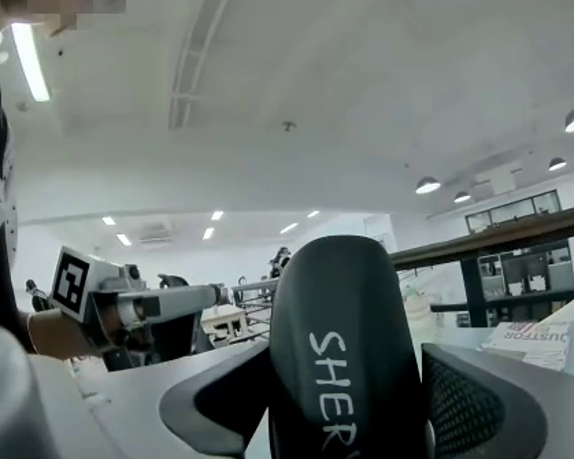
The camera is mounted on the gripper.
- Which is closer to where the photo was taken from, the spot at 278,55 or the spot at 500,159?
- Closer: the spot at 278,55
- How far apart, point to point, are the spot at 278,55 and the spot at 426,80?
- Around 2.25 meters.
- What depth would a depth sensor at the camera report for the spot at 307,200?
- Roughly 3.97 meters from the viewpoint.
- Which one is more in the foreground, the spot at 196,150 or the spot at 381,141?
- It looks like the spot at 196,150 is nearer.
- Find the distance between the spot at 196,150 and the spot at 430,95.
- Straight line: 3.90 meters.
- Say whether the spot at 426,80 is located less than 1 meter from the camera that shot this.
- No
- The spot at 307,200 and the spot at 500,159: distance?
- The distance is about 5.50 meters.
